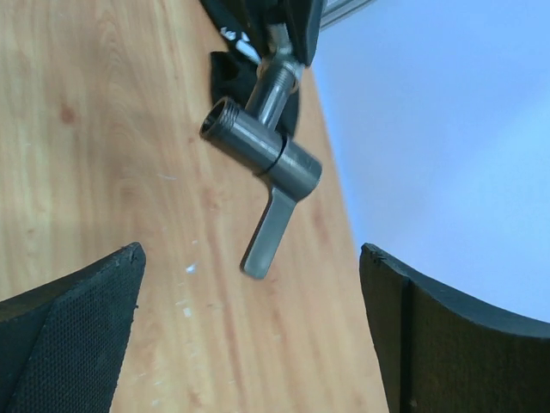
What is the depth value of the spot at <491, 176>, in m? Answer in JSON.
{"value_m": 0.662}
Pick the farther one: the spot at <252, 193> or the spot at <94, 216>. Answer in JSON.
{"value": "spot at <252, 193>"}
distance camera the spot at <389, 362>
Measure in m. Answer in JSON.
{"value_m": 0.113}
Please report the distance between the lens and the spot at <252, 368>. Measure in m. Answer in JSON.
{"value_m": 0.397}
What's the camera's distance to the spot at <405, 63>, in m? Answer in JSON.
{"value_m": 0.744}
